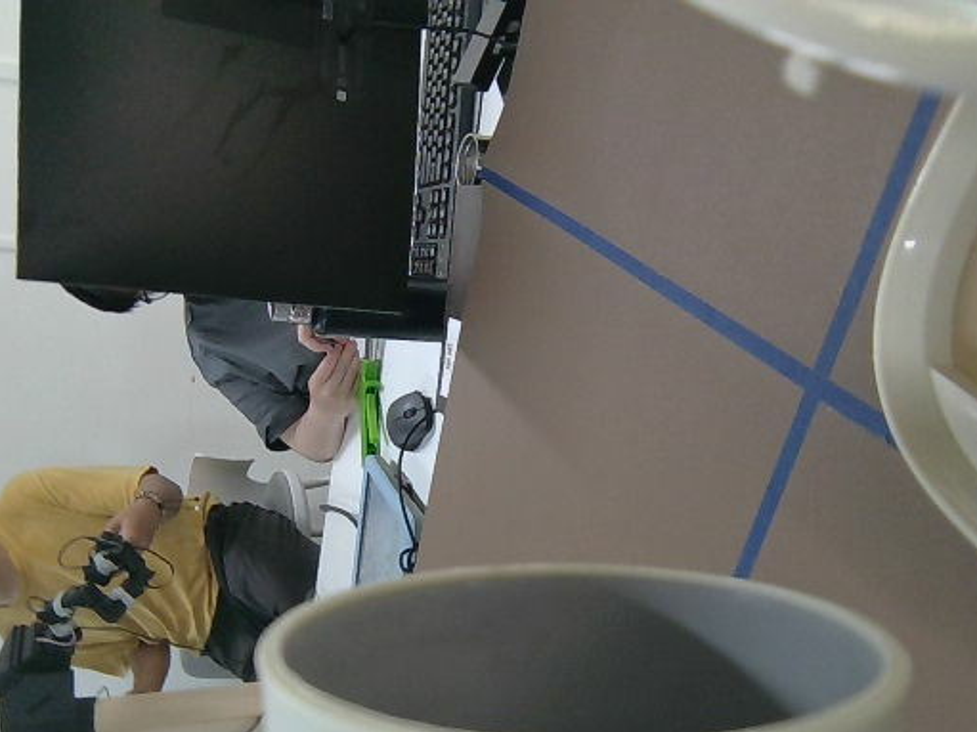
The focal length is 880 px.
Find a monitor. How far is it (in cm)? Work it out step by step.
Position in the image: (218, 153)
Endpoints: (17, 148), (413, 155)
Apparent span = sqrt((413 - 17)**2 + (155 - 148)**2) = 396 px
Physical span ~ 31.4 cm
Distance from the camera = focal length * physical span / apparent span = 880 * 31.4 / 396 = 69.8 cm
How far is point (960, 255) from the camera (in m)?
0.19
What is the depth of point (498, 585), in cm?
14.9
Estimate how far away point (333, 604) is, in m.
0.14
